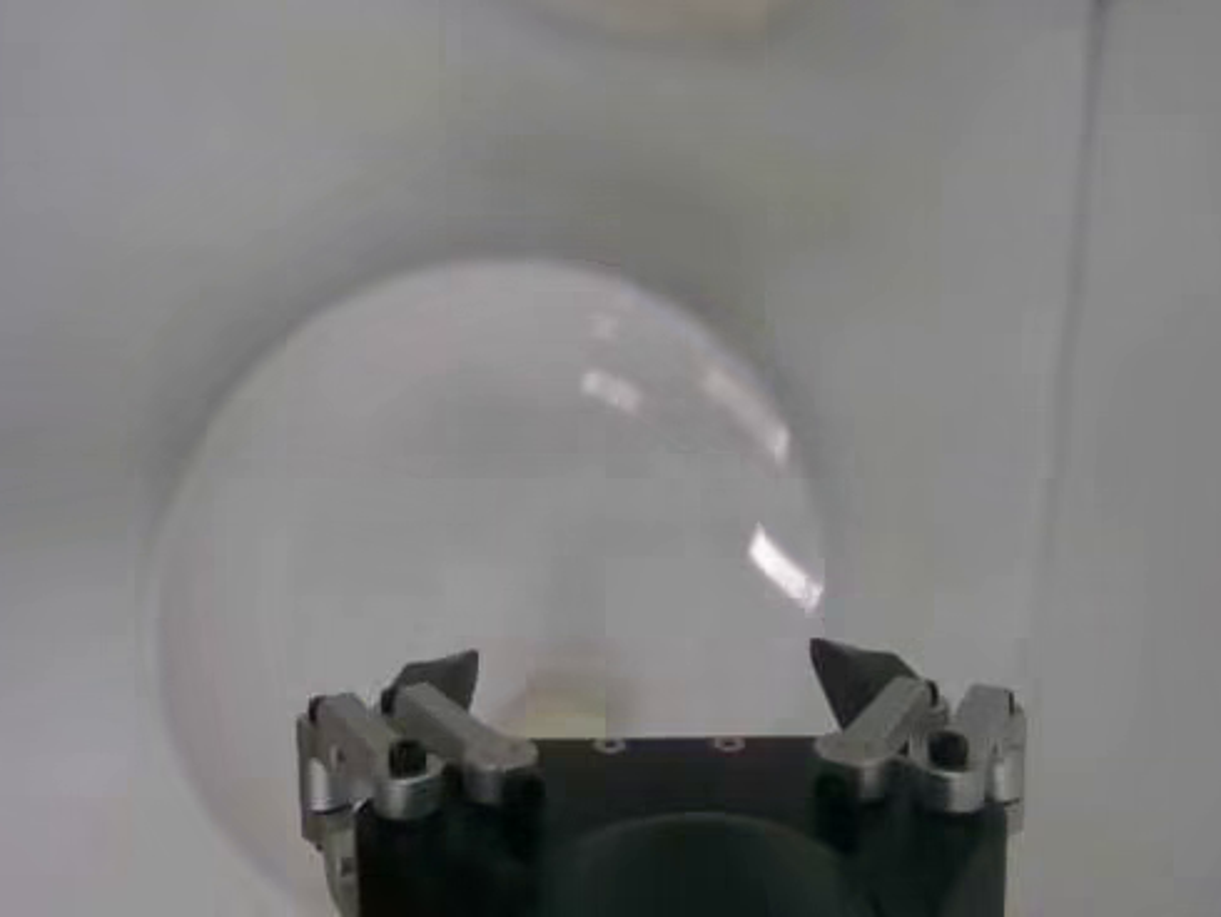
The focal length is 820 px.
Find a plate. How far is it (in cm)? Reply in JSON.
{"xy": [484, 477], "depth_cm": 38.9}
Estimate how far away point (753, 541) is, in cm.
42.8
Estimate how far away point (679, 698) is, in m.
0.428
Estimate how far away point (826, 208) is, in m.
0.449
